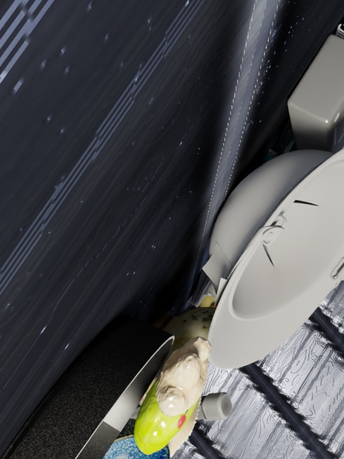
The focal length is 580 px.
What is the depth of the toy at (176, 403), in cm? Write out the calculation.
Edge pixels: (197, 337), (151, 454)
Actual size ≈ 10.9 cm
Size in pixels = √((197 - 151)² + (454 - 337)²) = 126 px
Distance = focal length × actual size / size in pixels = 580 × 10.9 / 126 = 50.2 cm
